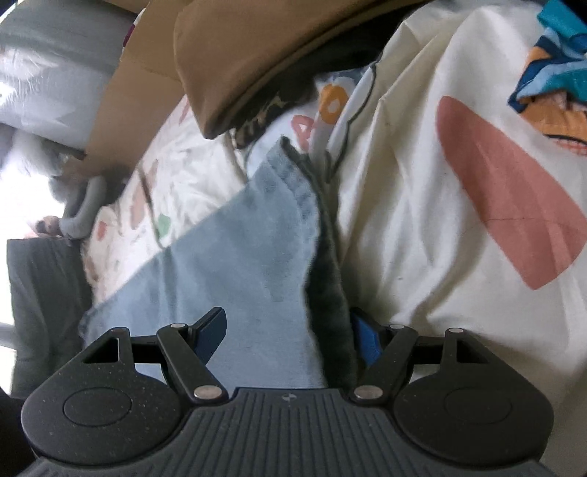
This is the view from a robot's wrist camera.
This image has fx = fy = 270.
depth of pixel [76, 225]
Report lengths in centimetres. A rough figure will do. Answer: Around 81cm.
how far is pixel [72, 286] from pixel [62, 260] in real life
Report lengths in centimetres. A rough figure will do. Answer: Around 12cm.
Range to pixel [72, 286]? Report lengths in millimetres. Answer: Around 801mm.
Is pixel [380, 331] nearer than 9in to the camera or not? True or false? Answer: True.
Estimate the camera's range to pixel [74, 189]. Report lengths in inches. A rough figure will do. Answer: Around 34in.
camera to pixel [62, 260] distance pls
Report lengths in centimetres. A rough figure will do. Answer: Around 80cm.
